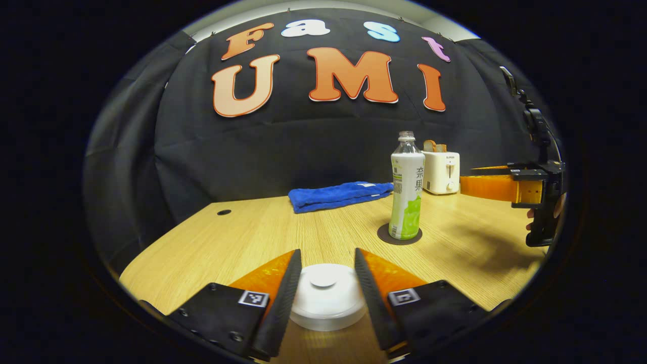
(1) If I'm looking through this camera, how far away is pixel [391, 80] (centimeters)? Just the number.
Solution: 48.7
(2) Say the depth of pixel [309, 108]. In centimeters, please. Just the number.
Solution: 52.7
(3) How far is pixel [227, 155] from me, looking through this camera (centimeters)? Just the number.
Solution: 53.4
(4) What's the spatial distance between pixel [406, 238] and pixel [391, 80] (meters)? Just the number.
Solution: 0.652
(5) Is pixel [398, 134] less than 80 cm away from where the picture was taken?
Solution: Yep
